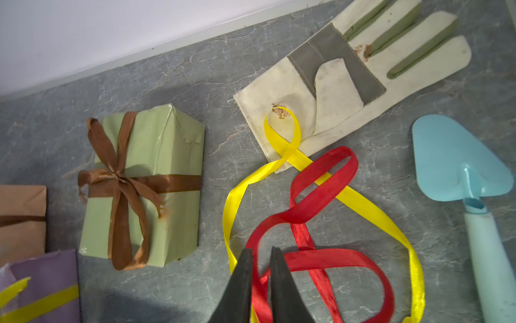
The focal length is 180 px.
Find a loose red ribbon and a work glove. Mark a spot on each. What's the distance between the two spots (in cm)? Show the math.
Loose red ribbon: pixel (320, 192), depth ~ 21.0 cm
Work glove: pixel (335, 84), depth ~ 23.0 cm
Gap in the image plane ~ 12.7 cm
Depth gap = 23.0 - 21.0 = 2.0 cm
Straight-line distance = sqrt(gap in the image plane**2 + depth gap**2) = sqrt(12.7**2 + 2.0**2) = 12.9 cm
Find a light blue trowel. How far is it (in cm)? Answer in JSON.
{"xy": [458, 167], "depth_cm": 17.8}
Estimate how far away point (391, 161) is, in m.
0.209
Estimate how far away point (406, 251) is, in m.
0.192
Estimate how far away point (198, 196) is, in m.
0.253
